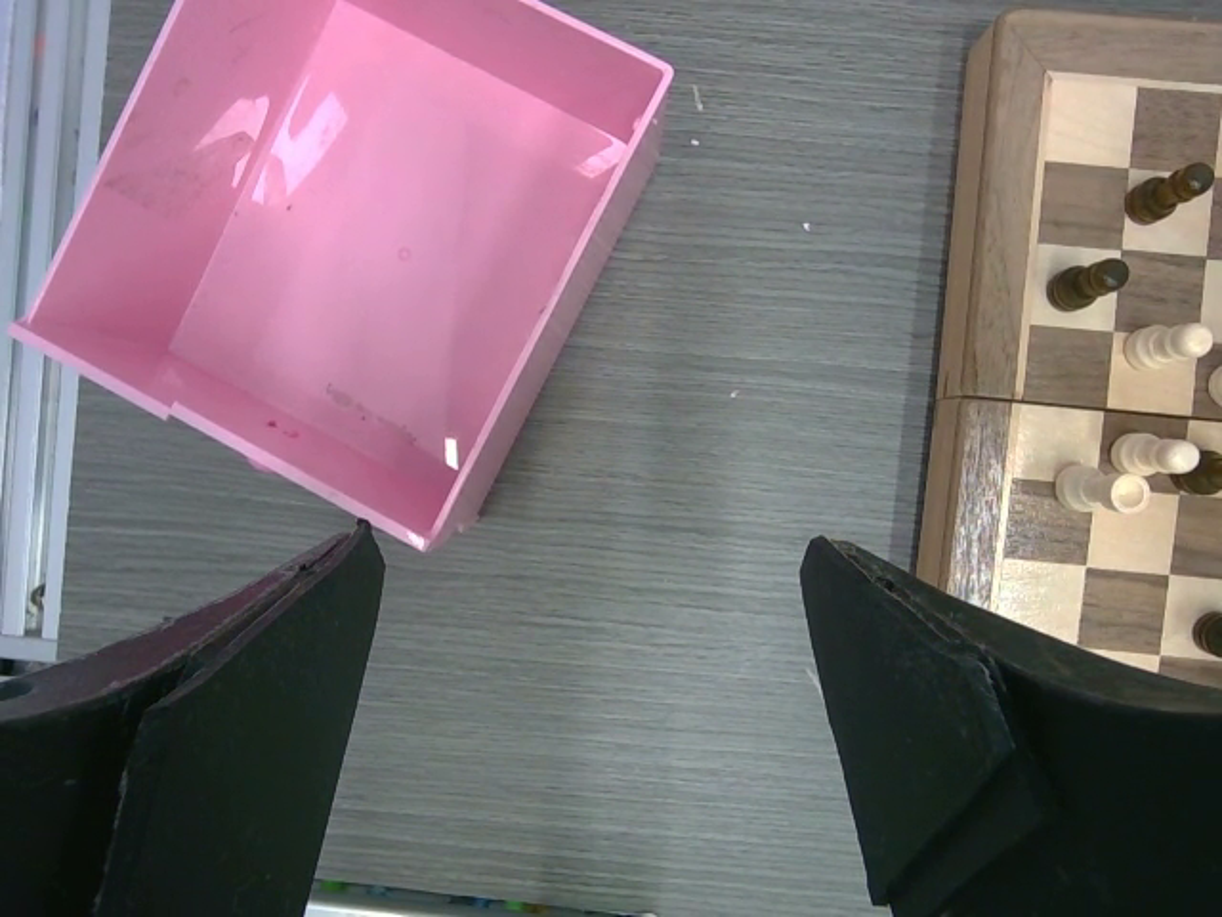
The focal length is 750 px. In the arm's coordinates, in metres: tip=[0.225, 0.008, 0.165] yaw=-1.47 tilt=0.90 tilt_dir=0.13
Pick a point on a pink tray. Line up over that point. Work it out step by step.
Pink tray: pixel (350, 220)
Going straight down, the gripper lands at: (613, 516)
Error right in the picture ≈ -0.105 m
Error up in the picture ≈ 0.118 m
Picture right, in the arm's axes = (cos(yaw), sin(yaw)) = (cos(-1.47), sin(-1.47)) = (0.101, -0.995)
Picture up, in the arm's axes = (-sin(yaw), cos(yaw)) = (0.995, 0.101)
Move = error right × picture right + error up × picture up = -0.105 × (0.101, -0.995) + 0.118 × (0.995, 0.101) = (0.107, 0.116) m
Goal = tip + move = (0.225, 0.008) + (0.107, 0.116) = (0.332, 0.124) m
Length of the move = √(0.107² + 0.116²) = 0.158 m
Lined up to begin with (within 0.02 m)? 0.158 ≥ 0.02, so no
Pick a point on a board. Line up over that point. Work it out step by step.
Board: pixel (1083, 106)
Going straight down, the gripper lands at: (613, 516)
Error right in the picture ≈ 0.172 m
Error up in the picture ≈ 0.149 m
Picture right, in the arm's axes = (cos(yaw), sin(yaw)) = (cos(-1.47), sin(-1.47)) = (0.101, -0.995)
Picture up, in the arm's axes = (-sin(yaw), cos(yaw)) = (0.995, 0.101)
Move = error right × picture right + error up × picture up = 0.172 × (0.101, -0.995) + 0.149 × (0.995, 0.101) = (0.166, -0.156) m
Goal = tip + move = (0.225, 0.008) + (0.166, -0.156) = (0.391, -0.148) m
Length of the move = √(0.166² + (-0.156)²) = 0.228 m
Lined up to begin with (within 0.02 m)? 0.228 ≥ 0.02, so no
